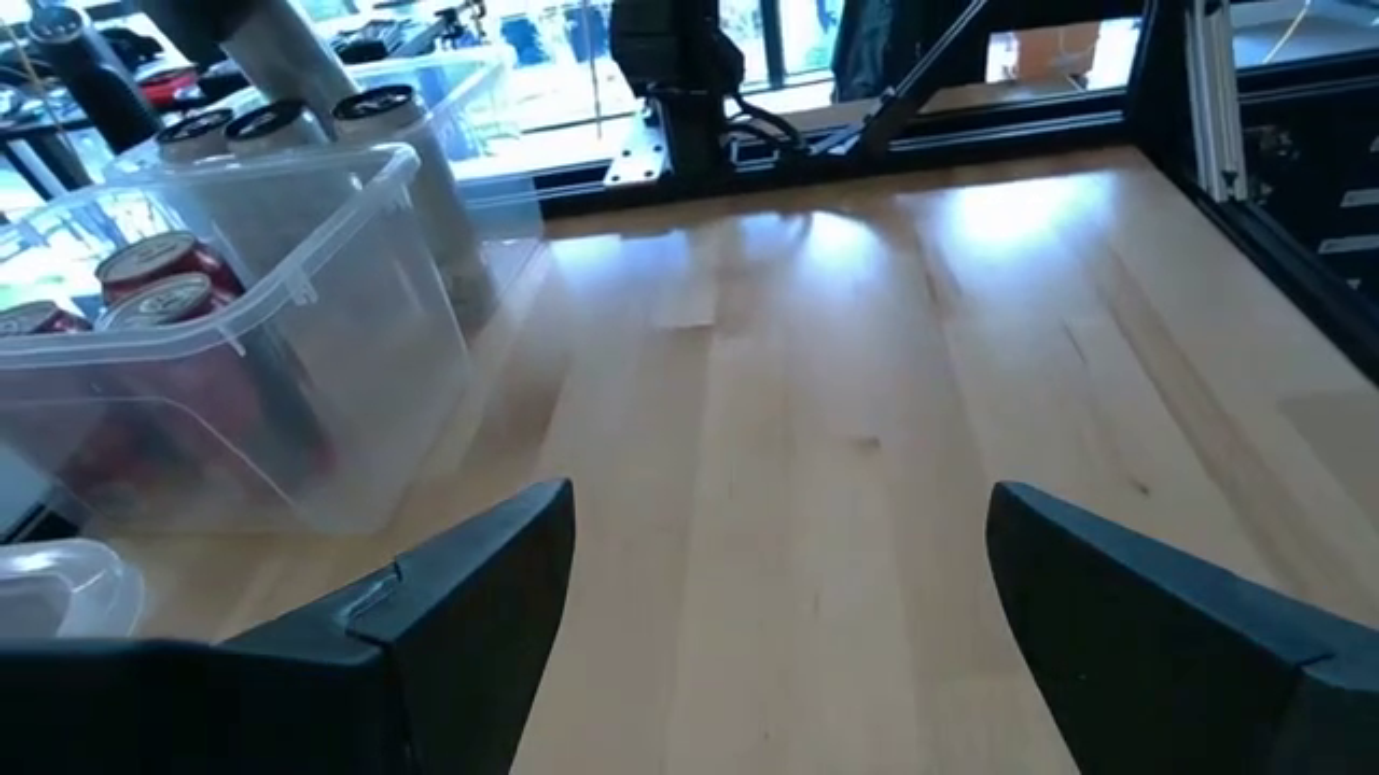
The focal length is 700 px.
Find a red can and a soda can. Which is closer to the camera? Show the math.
Red can: at (169, 255), depth: about 38.7 cm
Soda can: at (242, 384), depth: about 29.5 cm
Comparison: 29.5 < 38.7
Closer to the camera: soda can
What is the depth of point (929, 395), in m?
0.379
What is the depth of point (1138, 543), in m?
0.081
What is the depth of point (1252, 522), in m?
0.290
